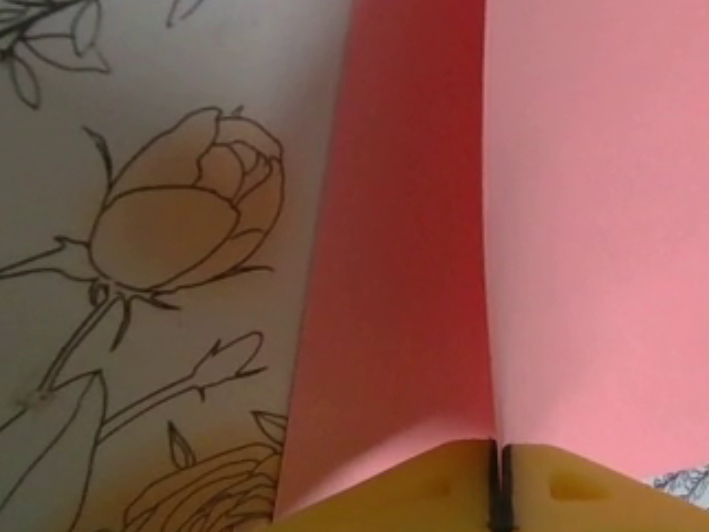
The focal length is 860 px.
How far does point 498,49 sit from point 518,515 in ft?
0.15

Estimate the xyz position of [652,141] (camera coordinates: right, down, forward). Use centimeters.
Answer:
(3.9, -1.6, 10.8)

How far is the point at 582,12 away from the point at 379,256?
0.04 meters

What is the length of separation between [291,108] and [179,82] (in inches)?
0.45

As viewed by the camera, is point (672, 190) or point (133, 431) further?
point (672, 190)

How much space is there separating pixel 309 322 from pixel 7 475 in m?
0.03

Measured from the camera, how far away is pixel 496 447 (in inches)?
3.47

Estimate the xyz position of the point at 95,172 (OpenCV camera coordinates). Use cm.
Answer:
(-2.1, -0.8, 7.5)

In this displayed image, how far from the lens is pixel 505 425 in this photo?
0.10 metres

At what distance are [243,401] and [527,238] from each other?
37 millimetres

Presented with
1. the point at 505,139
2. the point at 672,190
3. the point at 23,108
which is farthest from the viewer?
the point at 672,190

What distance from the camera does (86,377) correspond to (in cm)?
8.2

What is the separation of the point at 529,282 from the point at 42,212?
5.6 cm

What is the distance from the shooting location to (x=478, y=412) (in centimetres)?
10.7

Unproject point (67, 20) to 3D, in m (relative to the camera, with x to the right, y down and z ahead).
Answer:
(-0.022, -0.019, 0.069)

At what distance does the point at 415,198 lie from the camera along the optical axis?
9.2 cm

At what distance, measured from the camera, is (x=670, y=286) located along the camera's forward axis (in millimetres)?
122

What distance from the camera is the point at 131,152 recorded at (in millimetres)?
76

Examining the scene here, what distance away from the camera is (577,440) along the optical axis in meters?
0.12

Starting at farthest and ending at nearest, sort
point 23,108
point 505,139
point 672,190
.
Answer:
point 672,190 → point 505,139 → point 23,108

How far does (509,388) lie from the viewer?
106mm

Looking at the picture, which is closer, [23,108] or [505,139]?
[23,108]
